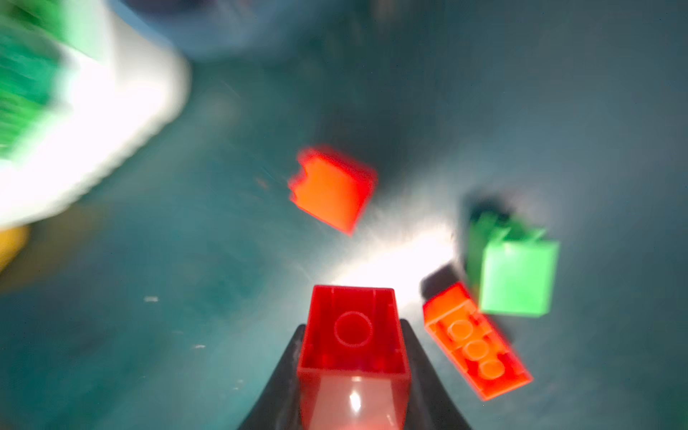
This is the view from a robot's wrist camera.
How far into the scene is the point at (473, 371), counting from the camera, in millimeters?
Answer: about 159 mm
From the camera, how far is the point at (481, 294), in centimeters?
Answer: about 13.8 cm
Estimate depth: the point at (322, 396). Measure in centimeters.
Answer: about 6.8 cm
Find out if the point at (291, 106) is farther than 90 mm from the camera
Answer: yes
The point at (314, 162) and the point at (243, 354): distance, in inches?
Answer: about 7.7 in
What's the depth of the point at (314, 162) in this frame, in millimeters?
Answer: about 138 mm
